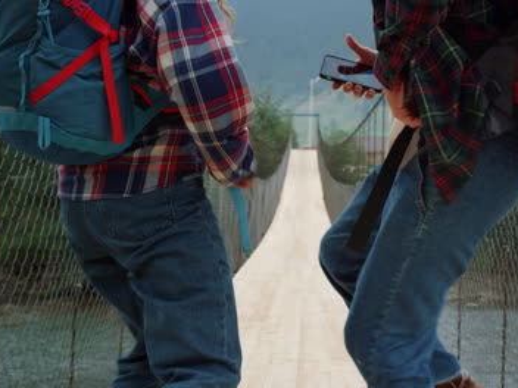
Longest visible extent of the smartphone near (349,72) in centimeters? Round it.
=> Roughly 14 cm.
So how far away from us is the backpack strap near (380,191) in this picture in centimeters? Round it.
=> The depth is 237 cm.
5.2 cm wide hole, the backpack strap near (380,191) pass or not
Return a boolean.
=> True
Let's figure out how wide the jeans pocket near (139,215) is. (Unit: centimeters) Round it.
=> That'd be about 13 cm.
